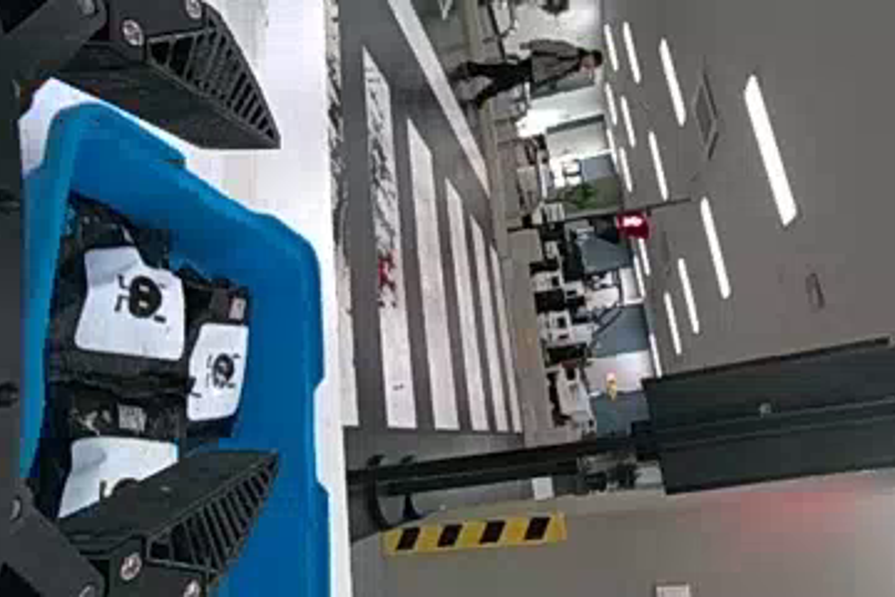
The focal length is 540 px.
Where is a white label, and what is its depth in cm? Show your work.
Pixel: (133, 319)
Endpoints: (128, 355), (139, 259)
Size in the image = sqrt((139 - 128)^2 + (355 - 259)^2) = 97 px
Actual size ≈ 5.7 cm
Distance from the camera = focal length * actual size / size in the image = 540 * 5.7 / 97 = 31.7 cm
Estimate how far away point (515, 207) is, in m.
7.682
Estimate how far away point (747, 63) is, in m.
4.451
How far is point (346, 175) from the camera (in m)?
2.671
